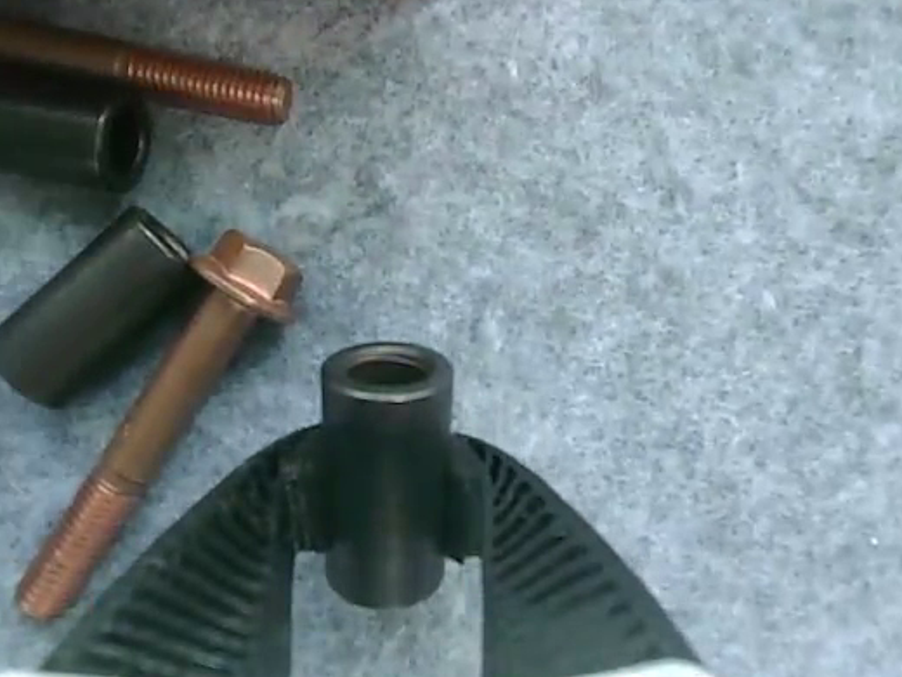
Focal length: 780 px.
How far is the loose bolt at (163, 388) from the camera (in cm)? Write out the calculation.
Physical span ≈ 7.1 cm
Opposite edges: (21, 580), (266, 252)
Span in pixels = √((266 − 21)² + (580 − 252)²) = 409 px
Depth = focal length × physical span / span in pixels = 780 × 7.1 / 409 = 13.5 cm
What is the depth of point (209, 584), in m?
0.088
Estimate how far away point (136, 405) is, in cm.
13.5
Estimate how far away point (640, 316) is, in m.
0.142
